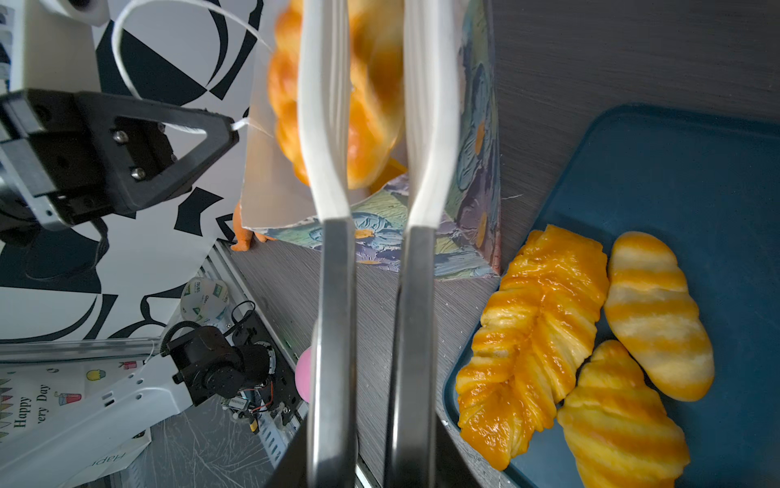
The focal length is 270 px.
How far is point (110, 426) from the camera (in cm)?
30.0
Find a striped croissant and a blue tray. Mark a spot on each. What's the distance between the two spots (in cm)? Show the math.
Striped croissant: at (532, 344), depth ≈ 27.0 cm
Blue tray: at (675, 175), depth ≈ 26.0 cm
Gap in the image plane ≈ 20.2 cm
Depth gap = 27.0 − 26.0 = 1.0 cm
Total distance = √(gap in the image plane² + depth gap²) = √(20.2² + 1.0²) = 20.2 cm
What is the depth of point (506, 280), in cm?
29.5
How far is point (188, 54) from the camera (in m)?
0.451
